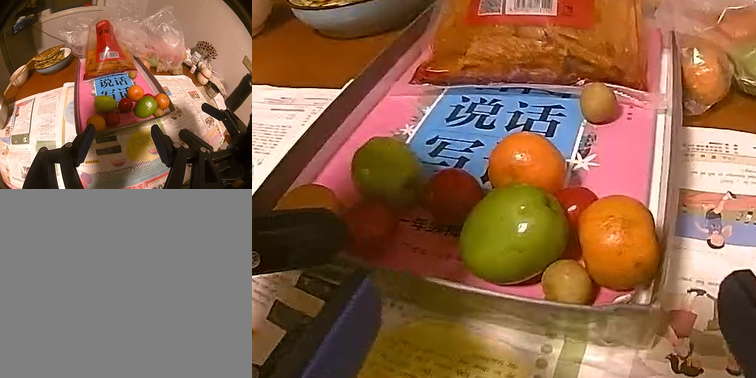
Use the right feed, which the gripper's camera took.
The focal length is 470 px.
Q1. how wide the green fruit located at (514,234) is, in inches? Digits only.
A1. 1.9

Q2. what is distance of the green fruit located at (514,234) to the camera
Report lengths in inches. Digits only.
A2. 7.7

